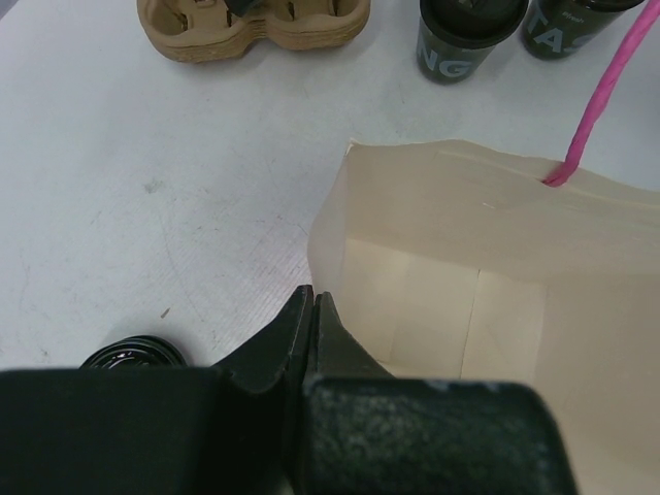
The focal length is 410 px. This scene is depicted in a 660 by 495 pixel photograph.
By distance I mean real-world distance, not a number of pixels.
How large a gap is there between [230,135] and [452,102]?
232 mm

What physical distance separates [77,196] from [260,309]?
0.22 meters

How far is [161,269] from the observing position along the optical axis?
40.2 cm

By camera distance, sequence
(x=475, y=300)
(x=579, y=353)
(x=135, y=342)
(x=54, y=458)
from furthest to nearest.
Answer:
(x=475, y=300) → (x=135, y=342) → (x=579, y=353) → (x=54, y=458)

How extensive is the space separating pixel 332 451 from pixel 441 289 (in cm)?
37.3

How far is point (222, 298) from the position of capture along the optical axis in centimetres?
39.8

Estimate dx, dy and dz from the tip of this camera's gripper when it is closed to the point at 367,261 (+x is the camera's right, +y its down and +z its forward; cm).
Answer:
(4.3, -0.8, 24.3)

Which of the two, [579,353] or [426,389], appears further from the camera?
[579,353]

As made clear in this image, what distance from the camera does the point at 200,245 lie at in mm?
404

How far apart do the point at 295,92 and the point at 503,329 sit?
314mm

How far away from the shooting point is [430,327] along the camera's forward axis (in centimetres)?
38.2

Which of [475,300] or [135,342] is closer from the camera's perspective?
[135,342]

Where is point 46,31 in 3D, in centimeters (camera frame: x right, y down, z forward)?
(-30.6, -24.1, 43.7)

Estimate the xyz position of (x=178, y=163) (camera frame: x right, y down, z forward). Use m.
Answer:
(-0.153, -0.091, 0.416)

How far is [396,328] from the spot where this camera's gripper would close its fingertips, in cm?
25.0

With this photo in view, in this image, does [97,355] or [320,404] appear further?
[97,355]

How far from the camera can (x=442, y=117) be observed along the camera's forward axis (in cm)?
41.7

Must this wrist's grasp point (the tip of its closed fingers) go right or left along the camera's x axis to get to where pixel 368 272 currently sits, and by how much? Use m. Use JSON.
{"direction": "right", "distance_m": 0.044}

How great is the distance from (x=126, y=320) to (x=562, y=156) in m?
0.47

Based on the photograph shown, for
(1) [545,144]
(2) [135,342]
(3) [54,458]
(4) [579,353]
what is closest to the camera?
(3) [54,458]

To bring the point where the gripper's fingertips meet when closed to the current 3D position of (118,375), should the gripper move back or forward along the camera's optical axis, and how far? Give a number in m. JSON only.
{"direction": "back", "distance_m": 0.116}

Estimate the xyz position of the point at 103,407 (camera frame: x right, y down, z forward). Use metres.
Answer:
(-0.018, 0.012, 0.031)

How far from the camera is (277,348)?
0.295ft

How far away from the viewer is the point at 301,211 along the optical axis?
40.8 centimetres

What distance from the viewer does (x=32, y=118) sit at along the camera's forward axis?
42.4 centimetres

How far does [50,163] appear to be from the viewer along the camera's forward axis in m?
0.42

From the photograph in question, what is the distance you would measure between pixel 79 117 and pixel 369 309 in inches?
14.26
